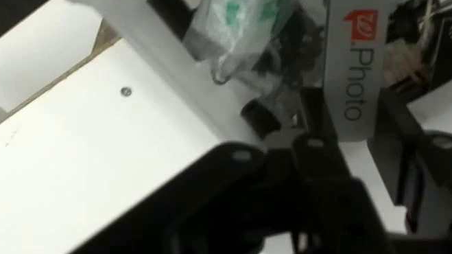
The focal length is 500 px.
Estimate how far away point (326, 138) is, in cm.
12.9
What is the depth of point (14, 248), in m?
0.431
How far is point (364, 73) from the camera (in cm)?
15.8
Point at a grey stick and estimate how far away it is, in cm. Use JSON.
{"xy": [350, 91], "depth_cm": 16.0}
